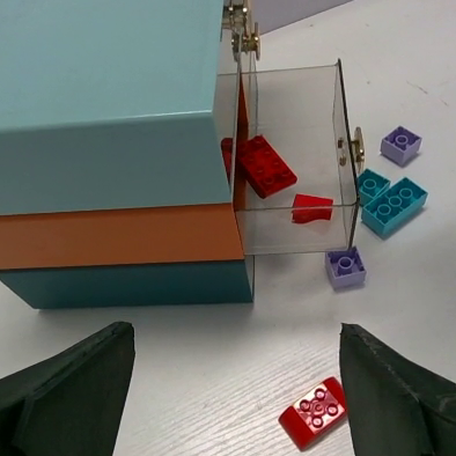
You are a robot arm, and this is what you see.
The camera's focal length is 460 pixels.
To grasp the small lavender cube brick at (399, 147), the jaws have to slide right.
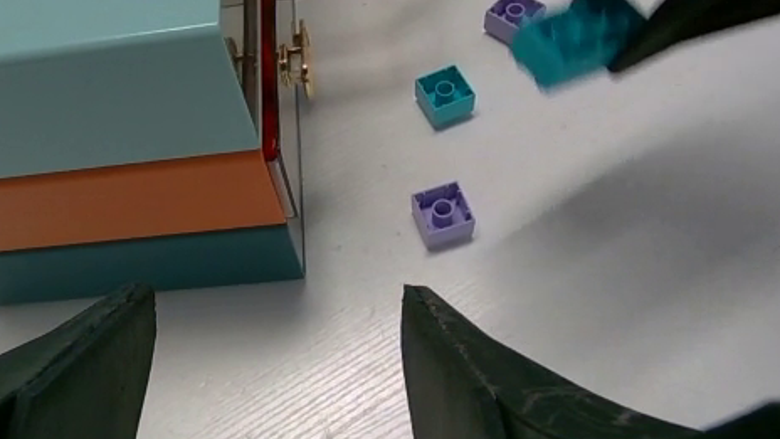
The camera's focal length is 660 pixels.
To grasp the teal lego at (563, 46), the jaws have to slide right.
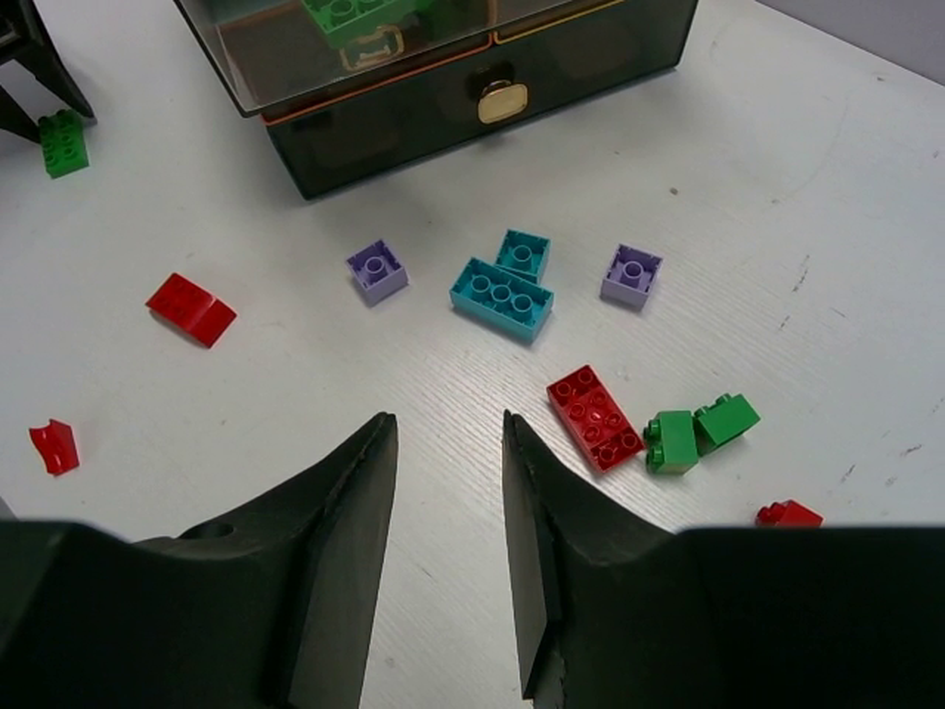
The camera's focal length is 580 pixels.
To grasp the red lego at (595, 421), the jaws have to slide right.
